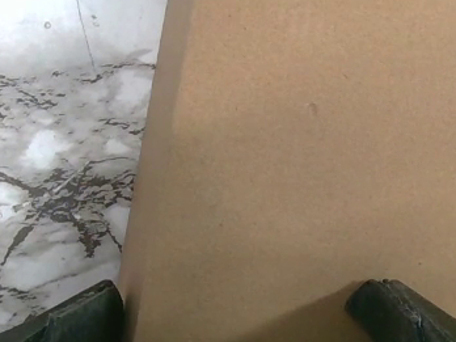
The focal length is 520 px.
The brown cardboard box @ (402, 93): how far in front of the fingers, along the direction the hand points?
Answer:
44 mm
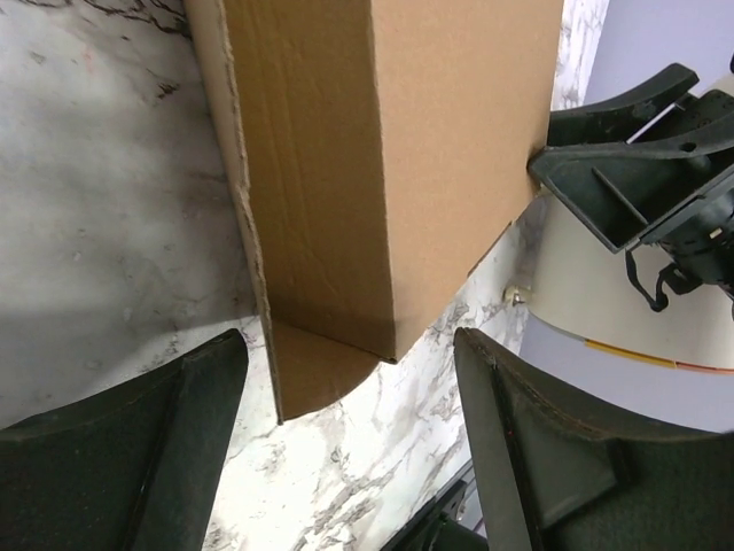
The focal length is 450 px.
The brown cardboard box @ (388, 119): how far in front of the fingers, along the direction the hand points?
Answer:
22 mm
